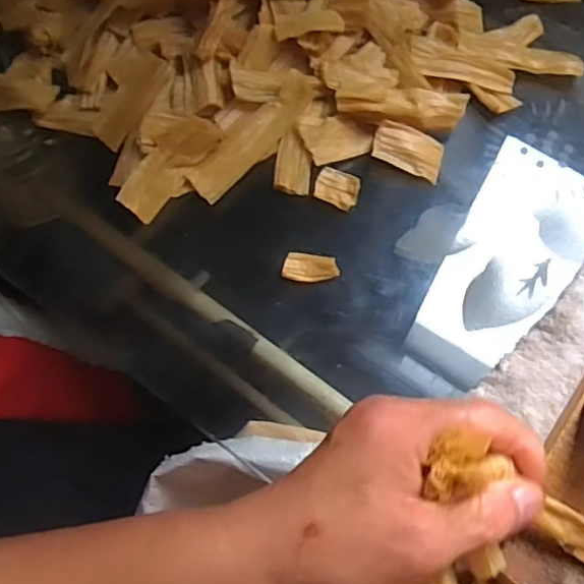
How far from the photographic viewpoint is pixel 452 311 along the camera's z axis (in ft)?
1.144

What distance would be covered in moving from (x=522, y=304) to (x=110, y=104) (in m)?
0.269

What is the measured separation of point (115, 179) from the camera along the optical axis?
1.239ft

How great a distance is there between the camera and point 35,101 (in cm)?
38.8

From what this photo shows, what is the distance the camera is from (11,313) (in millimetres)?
518

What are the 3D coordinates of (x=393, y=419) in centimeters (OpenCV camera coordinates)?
(3.9, 4.8, 24.7)

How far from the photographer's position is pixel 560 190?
0.371 m

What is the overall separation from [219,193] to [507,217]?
16.7cm

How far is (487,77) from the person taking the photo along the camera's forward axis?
15.46 inches

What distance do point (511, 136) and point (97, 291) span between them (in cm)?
43.4

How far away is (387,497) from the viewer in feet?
0.775

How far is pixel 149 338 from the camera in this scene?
0.689 meters

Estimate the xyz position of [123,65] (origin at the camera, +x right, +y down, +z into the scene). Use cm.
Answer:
(-10.2, -13.9, 39.1)

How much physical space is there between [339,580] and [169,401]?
0.451 metres

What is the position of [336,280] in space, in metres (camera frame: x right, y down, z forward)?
(0.025, -0.007, 0.355)

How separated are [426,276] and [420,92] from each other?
0.112 metres

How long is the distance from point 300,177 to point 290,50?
8.2cm

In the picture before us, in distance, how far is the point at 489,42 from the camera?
1.318ft
